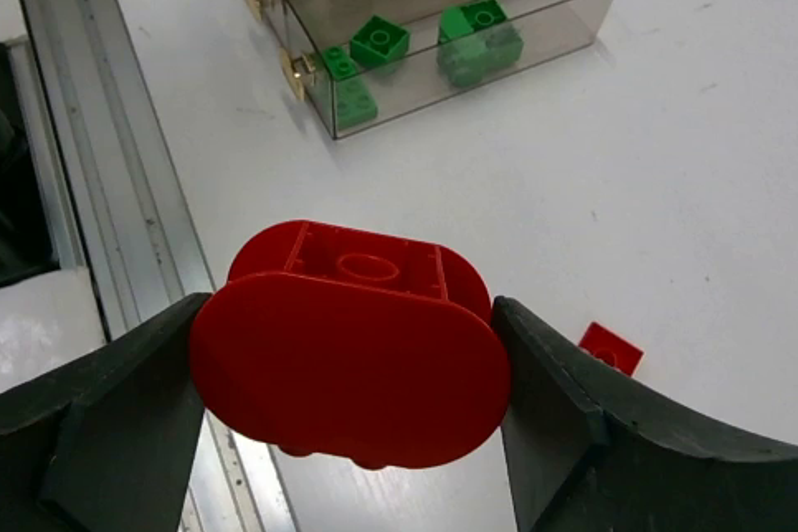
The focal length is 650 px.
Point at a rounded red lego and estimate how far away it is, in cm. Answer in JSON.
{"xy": [346, 342], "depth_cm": 12.0}
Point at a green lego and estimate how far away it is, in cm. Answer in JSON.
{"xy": [356, 106], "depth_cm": 42.4}
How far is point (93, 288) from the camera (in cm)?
39.3
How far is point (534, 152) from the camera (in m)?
0.443
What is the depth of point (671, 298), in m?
0.391
